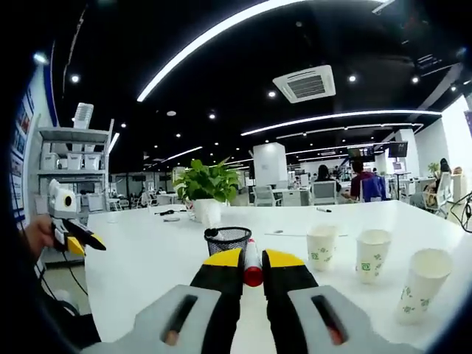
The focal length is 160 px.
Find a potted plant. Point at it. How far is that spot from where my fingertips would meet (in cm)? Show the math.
Where the fingertips would meet: at (261, 243), depth ≈ 12.8 cm
Potted plant: at (203, 184), depth ≈ 72.4 cm
Forward = object depth - fingertip depth = 72.4 - 12.8 = 59.6 cm
Right of the fingertips ≈ -22.2 cm
Down from the fingertips ≈ -3.4 cm
Straight-line distance = √(forward² + right² + down²) = √(59.6² + (-22.2)² + (-3.4)²) = 63.7 cm
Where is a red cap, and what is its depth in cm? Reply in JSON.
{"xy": [253, 274], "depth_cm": 8.7}
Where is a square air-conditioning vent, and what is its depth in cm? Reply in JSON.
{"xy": [313, 82], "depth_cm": 198.8}
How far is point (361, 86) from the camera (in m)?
2.103
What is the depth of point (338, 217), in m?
0.614
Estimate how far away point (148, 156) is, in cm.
540.8
